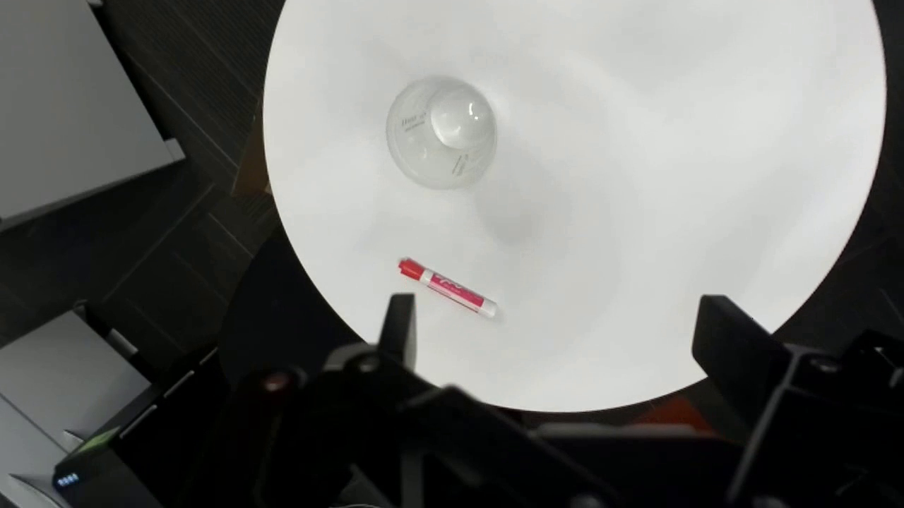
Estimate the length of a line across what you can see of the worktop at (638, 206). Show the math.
Real size ≈ 60.6 cm
Opposite edges: (277, 206), (863, 206)
Apparent size = 863 − 277 = 586 px
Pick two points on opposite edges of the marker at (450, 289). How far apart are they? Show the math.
Real size ≈ 12.2 cm
Opposite edges: (399, 263), (496, 313)
Apparent size = √((496 − 399)² + (313 − 263)²) = 109 px
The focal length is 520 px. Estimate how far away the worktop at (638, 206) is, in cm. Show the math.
Depth = focal length × real size ÷ apparent size = 520 × 60.6 ÷ 586 = 53.8 cm
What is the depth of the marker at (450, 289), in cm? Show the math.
Depth = focal length × real size ÷ apparent size = 520 × 12.2 ÷ 109 = 58.2 cm
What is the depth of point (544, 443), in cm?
8.5
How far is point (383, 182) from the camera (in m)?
0.56
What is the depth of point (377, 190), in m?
0.57
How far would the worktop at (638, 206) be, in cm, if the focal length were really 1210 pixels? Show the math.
Depth = focal length × real size ÷ apparent size = 1210 × 60.6 ÷ 586 = 125.1 cm
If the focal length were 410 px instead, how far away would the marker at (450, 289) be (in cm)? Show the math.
Depth = focal length × real size ÷ apparent size = 410 × 12.2 ÷ 109 = 45.9 cm
